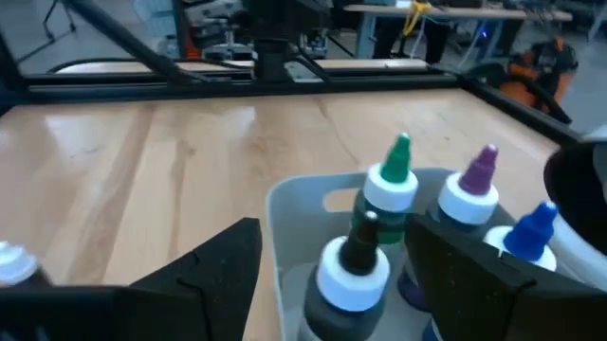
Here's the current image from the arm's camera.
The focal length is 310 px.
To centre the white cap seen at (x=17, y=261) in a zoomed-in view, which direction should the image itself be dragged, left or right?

right

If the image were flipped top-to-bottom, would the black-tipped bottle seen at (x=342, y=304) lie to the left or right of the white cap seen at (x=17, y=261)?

right

